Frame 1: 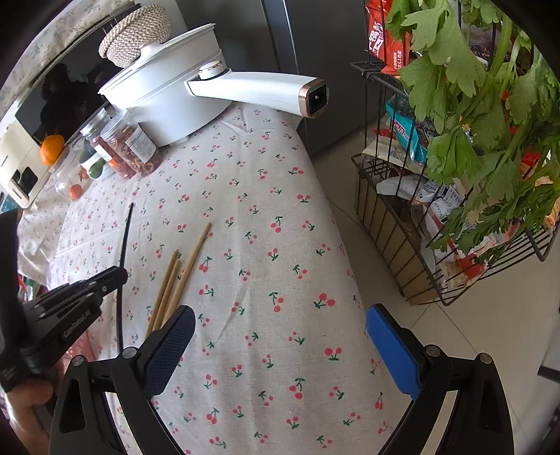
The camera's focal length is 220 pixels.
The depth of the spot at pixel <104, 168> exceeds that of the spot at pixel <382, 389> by 0.16 m.
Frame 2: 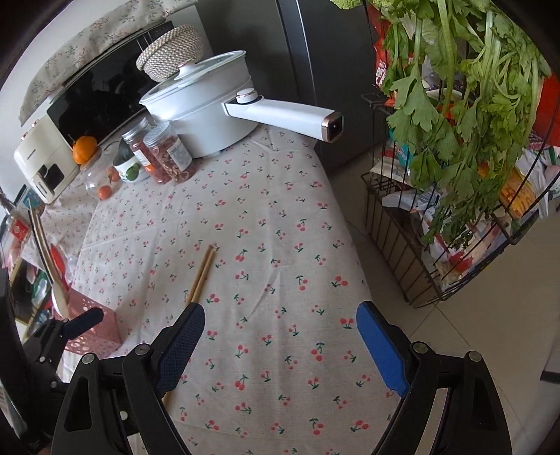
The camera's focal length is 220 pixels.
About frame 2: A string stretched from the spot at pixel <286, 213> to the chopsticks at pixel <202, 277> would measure 0.14 m.
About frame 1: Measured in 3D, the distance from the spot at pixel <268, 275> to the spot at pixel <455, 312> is 0.51 m.
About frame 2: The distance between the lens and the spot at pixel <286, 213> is 0.29 m.
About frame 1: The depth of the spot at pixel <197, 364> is 0.17 m.
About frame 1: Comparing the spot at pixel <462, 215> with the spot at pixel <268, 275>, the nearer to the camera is the spot at pixel <462, 215>.
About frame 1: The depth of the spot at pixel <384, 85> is 0.16 m.
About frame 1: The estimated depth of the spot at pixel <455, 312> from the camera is 0.40 m.
